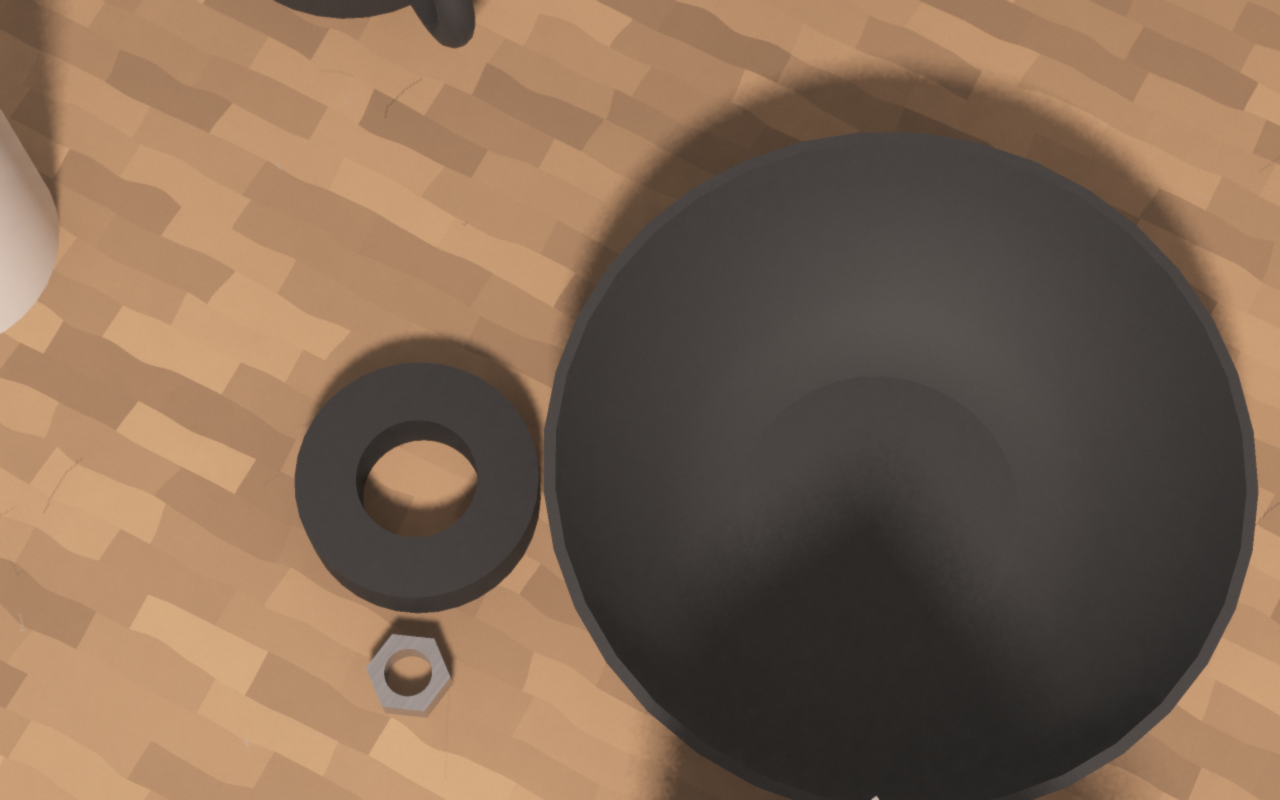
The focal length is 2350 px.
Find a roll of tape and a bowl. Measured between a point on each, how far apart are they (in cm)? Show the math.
Roll of tape: at (394, 422), depth ≈ 62.3 cm
Bowl: at (900, 473), depth ≈ 63.6 cm
Offset in the image plane ≈ 13.6 cm
Depth offset = 63.6 − 62.3 = 1.3 cm
Straight-line distance = √(offset in the image plane² + depth offset²) = √(13.6² + 1.3²) = 13.7 cm
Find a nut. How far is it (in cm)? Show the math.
Pixel: (400, 651)
Opposite edges: (392, 634), (426, 717)
Size in pixels = √((426 − 392)² + (717 − 634)²) = 90 px
True size ≈ 2.4 cm
Depth = focal length × true size ÷ size in pixels = 2350 × 2.4 ÷ 90 = 62.7 cm
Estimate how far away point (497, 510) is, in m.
0.616
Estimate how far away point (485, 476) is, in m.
0.619
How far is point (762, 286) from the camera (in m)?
0.634
